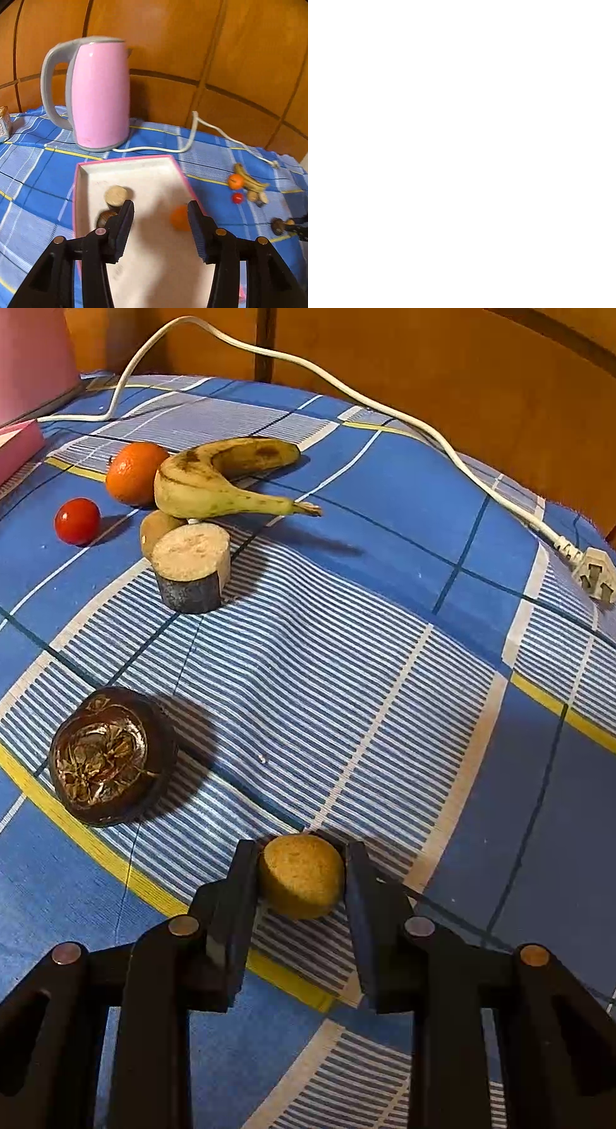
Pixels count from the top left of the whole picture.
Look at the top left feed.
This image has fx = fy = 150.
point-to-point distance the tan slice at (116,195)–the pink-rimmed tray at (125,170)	79 mm.
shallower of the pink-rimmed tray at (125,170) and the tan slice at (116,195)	The tan slice.
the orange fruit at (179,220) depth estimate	189 mm.
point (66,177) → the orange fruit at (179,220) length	226 mm.
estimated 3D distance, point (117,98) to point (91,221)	228 mm.
